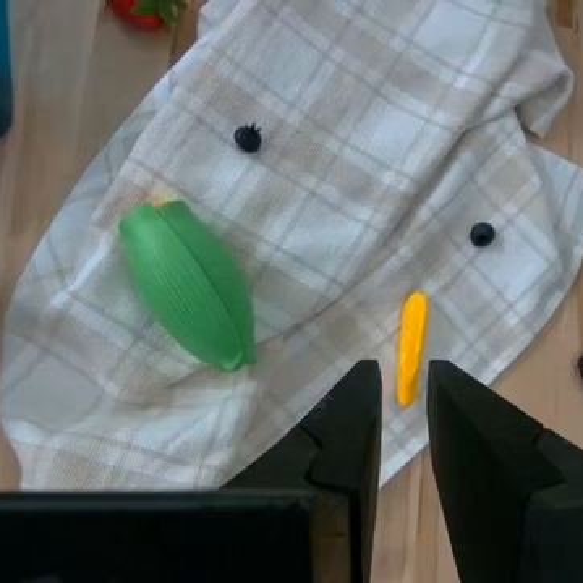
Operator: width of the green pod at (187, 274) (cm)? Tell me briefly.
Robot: 4.5 cm, roughly.
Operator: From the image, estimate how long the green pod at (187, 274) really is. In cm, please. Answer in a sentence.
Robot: I make the green pod at (187, 274) about 8.9 cm.
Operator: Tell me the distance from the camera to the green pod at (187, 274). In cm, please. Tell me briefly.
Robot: Roughly 24.1 cm from the viewpoint.
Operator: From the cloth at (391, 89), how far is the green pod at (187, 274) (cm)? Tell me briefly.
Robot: approx 17.2 cm
